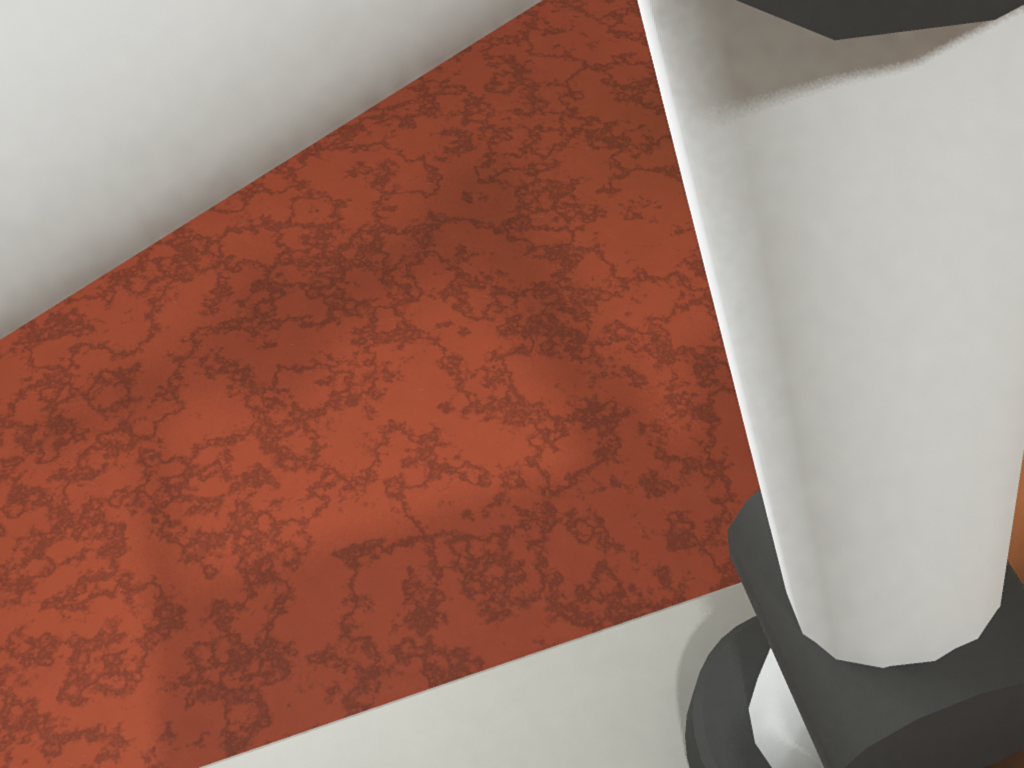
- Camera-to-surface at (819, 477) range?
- 24.5 cm
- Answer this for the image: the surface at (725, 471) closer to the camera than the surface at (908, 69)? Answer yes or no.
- no
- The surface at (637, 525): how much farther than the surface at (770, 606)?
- 93.3 cm
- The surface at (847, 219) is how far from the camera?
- 16.8 cm
